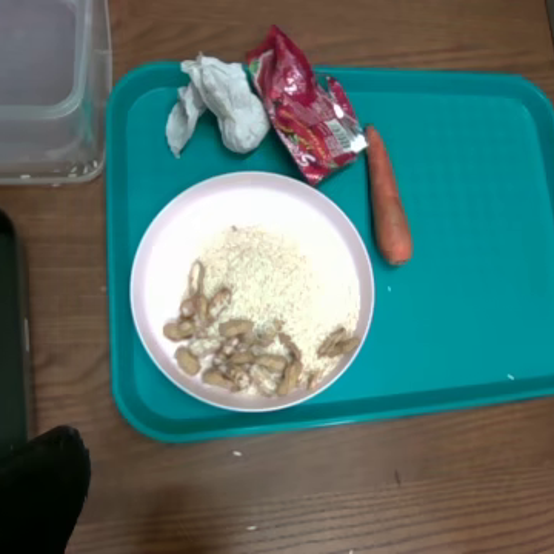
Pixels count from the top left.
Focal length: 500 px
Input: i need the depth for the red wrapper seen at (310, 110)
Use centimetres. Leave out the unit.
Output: 42.7
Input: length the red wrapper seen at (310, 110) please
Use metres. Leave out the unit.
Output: 0.122
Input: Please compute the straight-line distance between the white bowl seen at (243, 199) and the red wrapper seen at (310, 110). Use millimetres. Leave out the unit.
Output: 99
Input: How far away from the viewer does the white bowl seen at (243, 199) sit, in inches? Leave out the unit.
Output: 15.9
